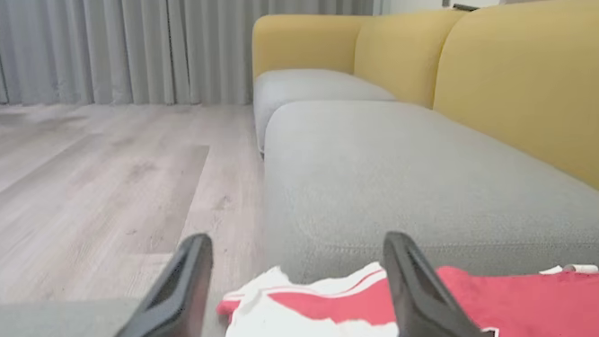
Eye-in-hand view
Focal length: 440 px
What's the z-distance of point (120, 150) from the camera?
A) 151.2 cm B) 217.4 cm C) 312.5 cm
B
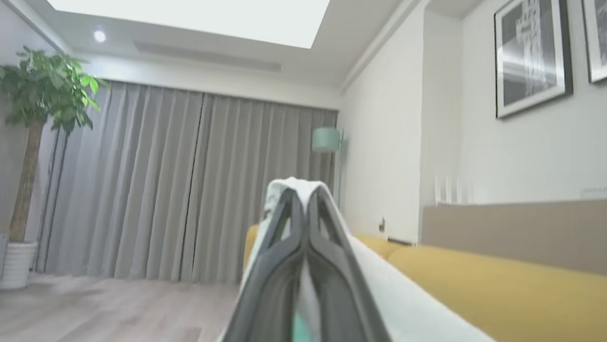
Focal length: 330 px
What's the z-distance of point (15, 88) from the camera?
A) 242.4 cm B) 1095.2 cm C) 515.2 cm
A
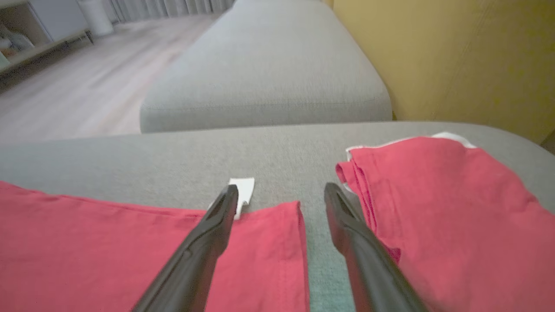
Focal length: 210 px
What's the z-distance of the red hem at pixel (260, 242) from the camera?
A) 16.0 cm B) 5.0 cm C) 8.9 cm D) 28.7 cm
A
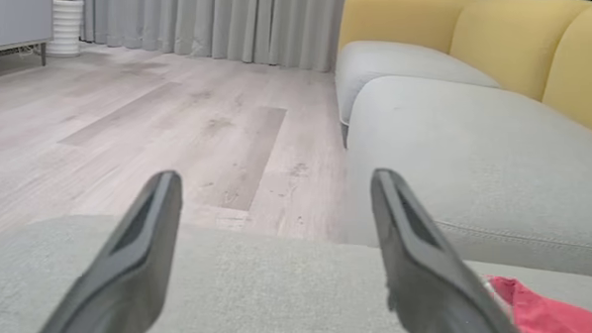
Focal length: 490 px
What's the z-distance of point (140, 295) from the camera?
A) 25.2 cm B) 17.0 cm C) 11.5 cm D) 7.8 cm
D
